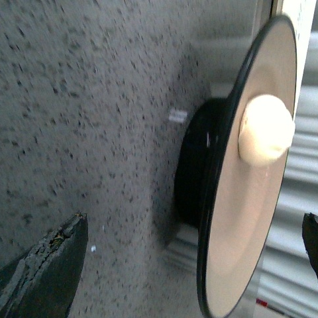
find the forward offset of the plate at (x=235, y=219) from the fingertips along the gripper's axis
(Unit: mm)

~115 mm

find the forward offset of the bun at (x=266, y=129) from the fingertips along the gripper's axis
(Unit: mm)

~105 mm

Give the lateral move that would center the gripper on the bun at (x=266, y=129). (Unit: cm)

right: 6.4 cm

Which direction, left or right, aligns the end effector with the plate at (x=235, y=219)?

right

